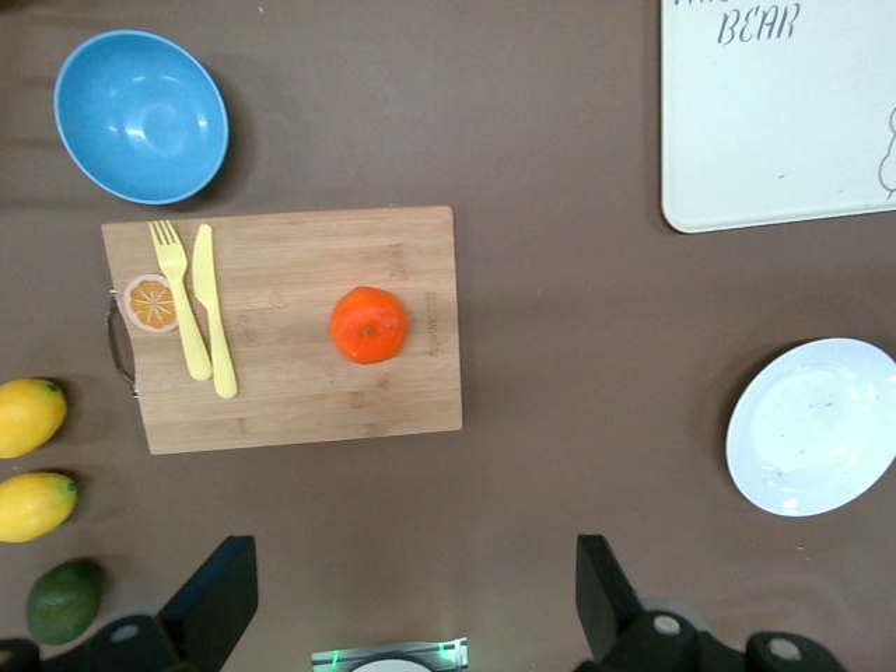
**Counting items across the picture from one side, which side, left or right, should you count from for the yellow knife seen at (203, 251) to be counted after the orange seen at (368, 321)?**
Right

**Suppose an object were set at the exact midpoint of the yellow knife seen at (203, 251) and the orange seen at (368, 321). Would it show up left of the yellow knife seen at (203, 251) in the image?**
No

